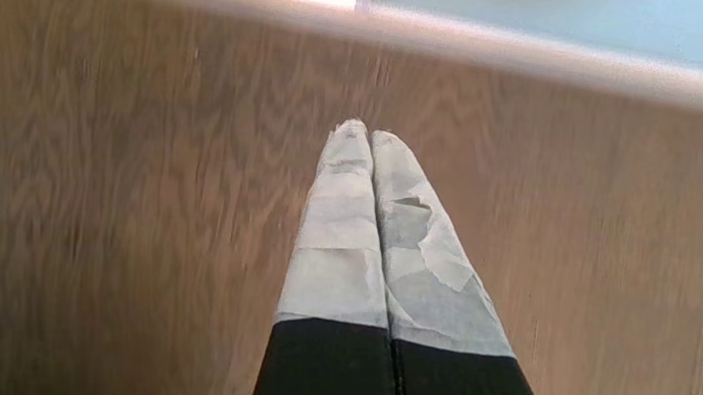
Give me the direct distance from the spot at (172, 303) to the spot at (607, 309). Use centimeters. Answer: 50.0 centimeters.
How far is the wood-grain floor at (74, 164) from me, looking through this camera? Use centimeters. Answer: 57.0 centimeters.
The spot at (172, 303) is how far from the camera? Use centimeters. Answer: 58.8 centimeters.
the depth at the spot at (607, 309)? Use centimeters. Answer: 64.0 centimeters.
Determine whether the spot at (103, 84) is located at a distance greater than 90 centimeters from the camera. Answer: No.
